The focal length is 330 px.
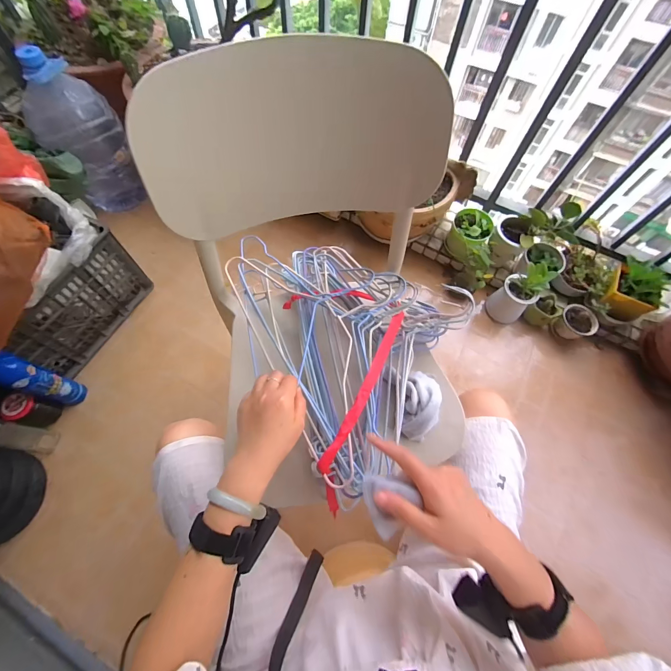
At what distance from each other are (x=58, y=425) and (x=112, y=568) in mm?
382

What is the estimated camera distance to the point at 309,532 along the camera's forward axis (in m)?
0.78

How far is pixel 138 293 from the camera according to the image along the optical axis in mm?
1014

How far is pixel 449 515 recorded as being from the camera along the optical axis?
312 millimetres

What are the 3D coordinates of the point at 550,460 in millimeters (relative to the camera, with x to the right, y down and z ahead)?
(587, 343, 889)

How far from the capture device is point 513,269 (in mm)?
1040

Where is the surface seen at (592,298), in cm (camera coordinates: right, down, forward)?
(74.6, -10.8, 94.4)

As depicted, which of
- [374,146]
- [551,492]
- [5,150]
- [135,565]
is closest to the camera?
[374,146]

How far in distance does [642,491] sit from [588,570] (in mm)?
282

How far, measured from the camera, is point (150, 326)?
99.0cm

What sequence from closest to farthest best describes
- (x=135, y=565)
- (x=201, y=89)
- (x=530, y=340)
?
(x=201, y=89)
(x=135, y=565)
(x=530, y=340)

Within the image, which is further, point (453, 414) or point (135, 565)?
point (135, 565)

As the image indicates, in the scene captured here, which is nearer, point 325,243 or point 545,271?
point 545,271

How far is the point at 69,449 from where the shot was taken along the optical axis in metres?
0.83

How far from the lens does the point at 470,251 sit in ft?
3.13

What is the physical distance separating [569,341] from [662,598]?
0.65m

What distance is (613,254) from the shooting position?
3.013ft

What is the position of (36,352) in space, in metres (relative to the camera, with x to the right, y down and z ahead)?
(-0.723, 0.042, 0.785)

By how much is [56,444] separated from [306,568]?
758 millimetres

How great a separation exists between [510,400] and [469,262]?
420 millimetres

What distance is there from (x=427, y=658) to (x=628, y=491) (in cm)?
88.6

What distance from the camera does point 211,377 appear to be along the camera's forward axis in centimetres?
88.7
